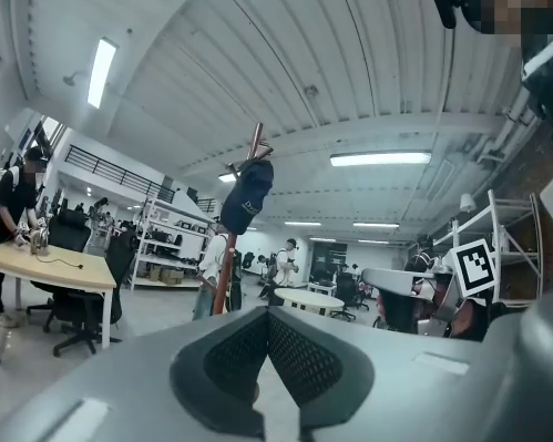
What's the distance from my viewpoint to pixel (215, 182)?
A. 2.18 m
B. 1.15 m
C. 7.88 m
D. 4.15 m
D. 4.15 m
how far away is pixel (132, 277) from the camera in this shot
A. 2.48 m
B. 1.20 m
A. 2.48 m
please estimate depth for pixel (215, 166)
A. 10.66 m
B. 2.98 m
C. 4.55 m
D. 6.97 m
B. 2.98 m
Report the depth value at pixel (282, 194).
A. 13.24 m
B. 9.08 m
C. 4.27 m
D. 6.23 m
C. 4.27 m
